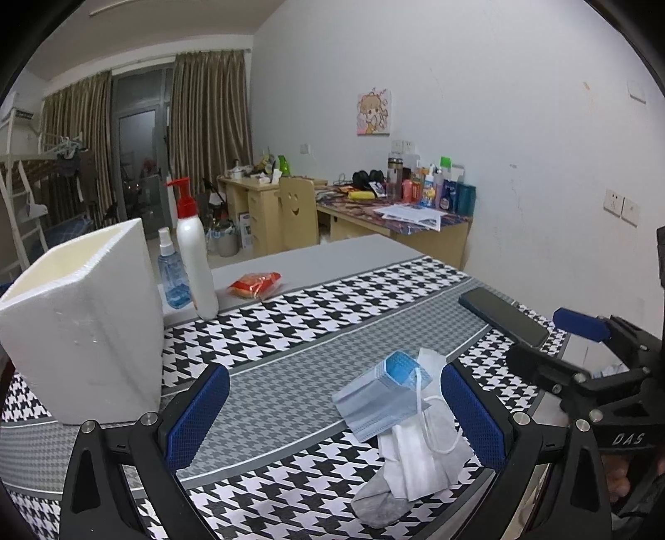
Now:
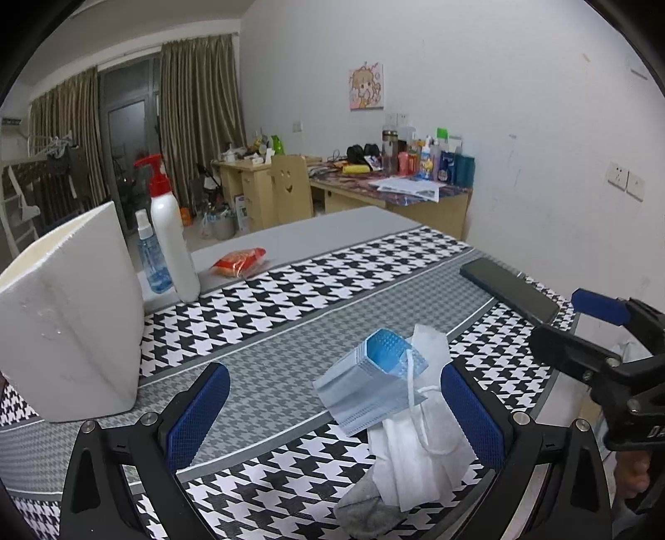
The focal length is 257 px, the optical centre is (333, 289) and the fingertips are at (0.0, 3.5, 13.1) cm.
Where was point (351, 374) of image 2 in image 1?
[371, 386]
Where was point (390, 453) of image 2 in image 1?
[398, 454]
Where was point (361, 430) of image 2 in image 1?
[373, 436]
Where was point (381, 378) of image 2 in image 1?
[395, 390]
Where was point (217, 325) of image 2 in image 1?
[237, 343]
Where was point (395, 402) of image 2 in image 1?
[405, 410]
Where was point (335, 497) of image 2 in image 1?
[350, 493]
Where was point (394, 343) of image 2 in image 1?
[405, 363]
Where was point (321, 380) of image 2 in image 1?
[341, 393]
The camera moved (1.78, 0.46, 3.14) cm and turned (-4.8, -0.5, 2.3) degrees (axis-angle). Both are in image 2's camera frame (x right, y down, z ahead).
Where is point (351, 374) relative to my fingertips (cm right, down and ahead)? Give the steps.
Same point in image 1: (371, 386)
Lens distortion: small
Without the rotation = (371, 386) rotated by (4.8, 0.5, -2.3) degrees = (376, 361)
Disparity in x = 376 - 351 = 25 px
Pixels from centre = 376 - 333 = 43 px
Depth = (focal length * move right - pixels from centre * move ahead) / disparity = (257 * 1.78 - 43 * 3.14) / 25 = (457.46 - 135.02) / 25 = 322.44 / 25 = 12.9 cm
Right of the camera ≈ 1.0 cm
Down from the camera ≈ 4.4 cm
From the fingertips = (right, down, depth) - fingertips = (1.0, 4.4, 12.9) - (0.0, 3.5, 13.1) = (1.0, 0.9, -0.2) cm
Between the fingers? yes
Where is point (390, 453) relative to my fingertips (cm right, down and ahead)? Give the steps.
Same point in image 1: (398, 454)
Lens distortion: too large to triangulate
Depth by eye ≈ 12.0 cm
Right of the camera ≈ 3.2 cm
Down from the camera ≈ 9.2 cm
From the fingertips = (right, down, depth) - fingertips = (3.2, 9.2, 12.0) - (0.0, 3.5, 13.1) = (3.2, 5.7, -1.1) cm
Between the fingers? no
